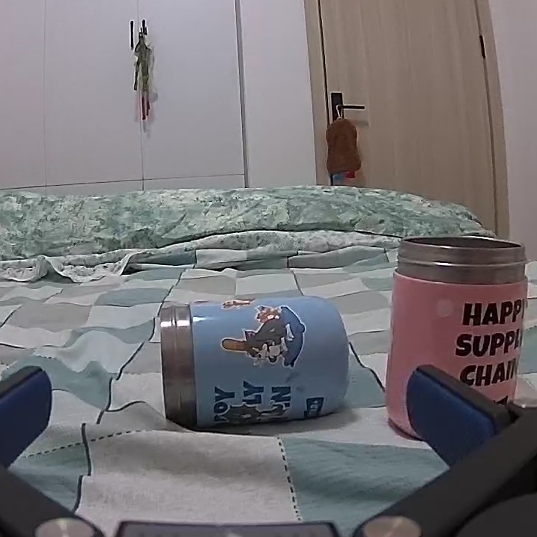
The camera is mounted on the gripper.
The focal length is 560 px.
Measure longest side of the blue cartoon cup near (256,366). Measure in cm. 12
Need depth of the white wardrobe from the camera. Measure in cm. 230
What's the depth of the rumpled green quilt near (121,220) in this frame, in cm? 122
Can I get the width of the blue cartoon cup near (256,366), in cm? 8
If I'm looking through this camera, how far away is the pink cup near (458,332), in cm? 28
Give the depth of the door relative to the camera. Measure in cm. 237
